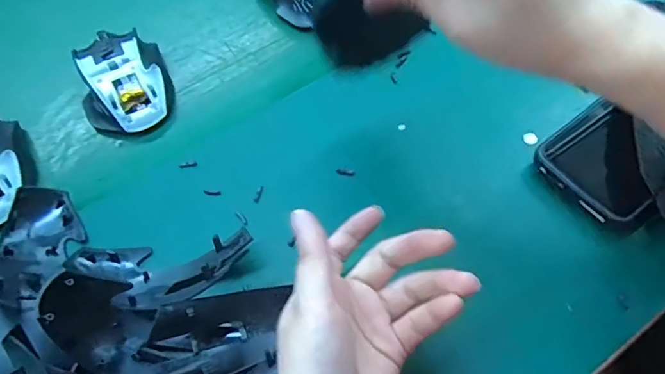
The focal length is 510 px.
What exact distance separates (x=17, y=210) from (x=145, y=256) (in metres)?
0.097

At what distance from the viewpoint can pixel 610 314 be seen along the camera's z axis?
35.3cm

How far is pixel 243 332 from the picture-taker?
0.328 metres

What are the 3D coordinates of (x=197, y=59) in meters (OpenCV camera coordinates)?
(-0.126, -0.119, 0.472)

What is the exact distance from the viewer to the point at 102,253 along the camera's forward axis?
35.0 cm

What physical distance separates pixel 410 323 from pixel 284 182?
16.4 cm

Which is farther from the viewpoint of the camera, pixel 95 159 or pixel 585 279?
pixel 95 159

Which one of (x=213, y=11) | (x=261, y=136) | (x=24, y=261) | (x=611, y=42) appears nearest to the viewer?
(x=611, y=42)

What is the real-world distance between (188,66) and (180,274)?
0.211 meters

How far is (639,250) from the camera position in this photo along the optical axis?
0.348m

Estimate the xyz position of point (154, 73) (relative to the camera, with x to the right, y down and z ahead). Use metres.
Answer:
(-0.152, -0.096, 0.432)

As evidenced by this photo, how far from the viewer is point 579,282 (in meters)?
0.362

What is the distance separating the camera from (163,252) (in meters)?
0.360

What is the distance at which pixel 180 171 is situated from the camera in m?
0.395

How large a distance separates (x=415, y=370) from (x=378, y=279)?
100 mm

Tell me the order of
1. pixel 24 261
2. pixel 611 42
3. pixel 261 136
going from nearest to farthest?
pixel 611 42, pixel 24 261, pixel 261 136

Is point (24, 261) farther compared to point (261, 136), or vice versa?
point (261, 136)

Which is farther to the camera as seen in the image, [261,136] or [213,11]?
[213,11]

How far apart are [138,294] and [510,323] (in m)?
0.260

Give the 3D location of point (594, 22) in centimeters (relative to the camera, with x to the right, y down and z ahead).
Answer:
(11.9, -7.5, 23.1)

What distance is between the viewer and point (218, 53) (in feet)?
1.553

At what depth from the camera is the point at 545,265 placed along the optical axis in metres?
0.371

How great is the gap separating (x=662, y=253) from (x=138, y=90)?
1.359 feet
